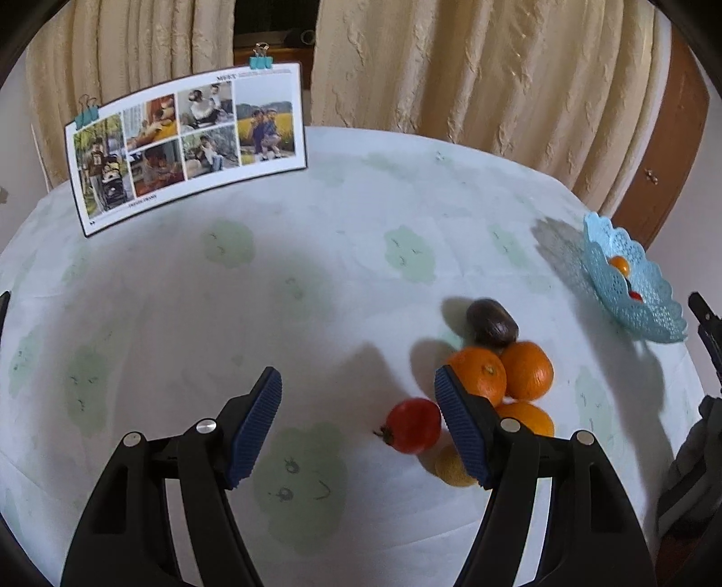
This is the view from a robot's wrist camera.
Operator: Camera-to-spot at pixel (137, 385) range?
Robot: ~4.8 in
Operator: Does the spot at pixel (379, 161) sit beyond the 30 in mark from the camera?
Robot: no
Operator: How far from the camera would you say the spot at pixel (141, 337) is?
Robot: ~5.6 in
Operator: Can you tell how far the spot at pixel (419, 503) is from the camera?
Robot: ~4.2 in
